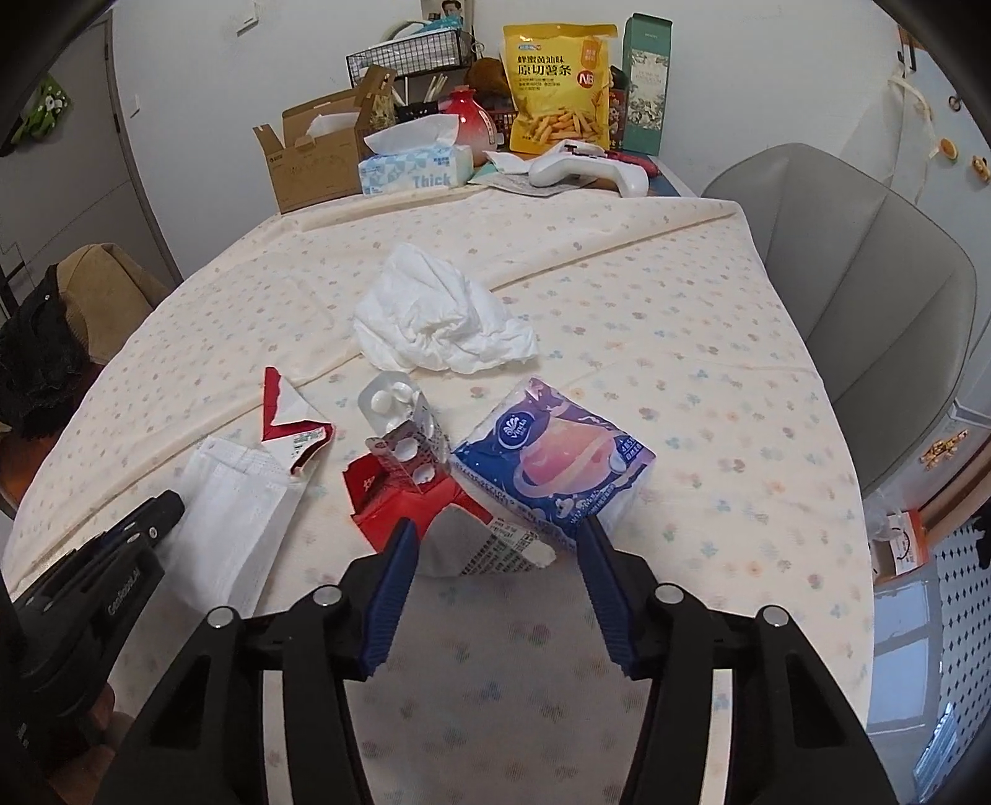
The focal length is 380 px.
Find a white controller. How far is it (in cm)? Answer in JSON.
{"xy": [588, 171], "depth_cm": 39.3}
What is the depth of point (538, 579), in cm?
13.8
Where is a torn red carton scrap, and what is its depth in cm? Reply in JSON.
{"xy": [288, 422], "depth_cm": 18.6}
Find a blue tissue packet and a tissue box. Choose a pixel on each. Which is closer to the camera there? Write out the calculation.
Blue tissue packet: pixel (557, 465), depth: about 14.4 cm
Tissue box: pixel (415, 168), depth: about 39.3 cm
Comparison: 14.4 < 39.3
Closer to the camera: blue tissue packet
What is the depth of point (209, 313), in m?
0.296
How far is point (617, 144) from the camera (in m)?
0.604
